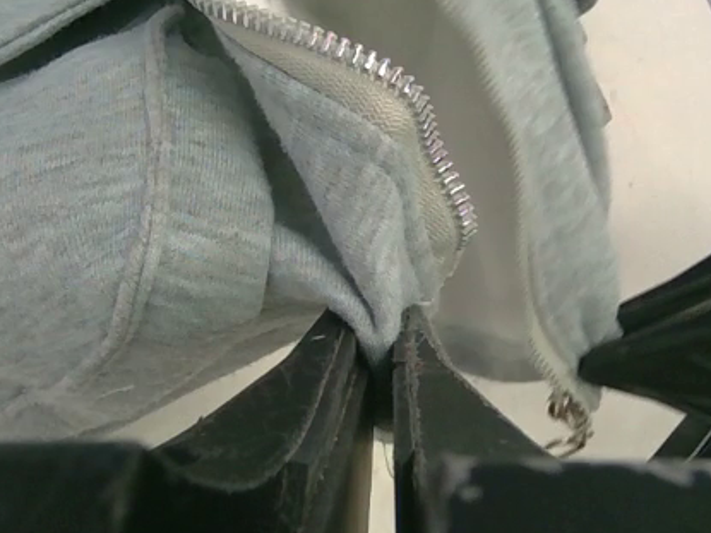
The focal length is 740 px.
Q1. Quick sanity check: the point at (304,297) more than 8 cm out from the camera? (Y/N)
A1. Y.

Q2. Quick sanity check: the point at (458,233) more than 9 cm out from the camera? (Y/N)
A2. Y.

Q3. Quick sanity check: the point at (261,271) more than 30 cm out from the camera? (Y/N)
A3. N.

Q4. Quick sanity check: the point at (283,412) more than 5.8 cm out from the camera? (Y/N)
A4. Y.

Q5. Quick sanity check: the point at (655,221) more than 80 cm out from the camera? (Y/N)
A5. N.

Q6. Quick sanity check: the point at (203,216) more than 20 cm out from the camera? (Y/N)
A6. N.

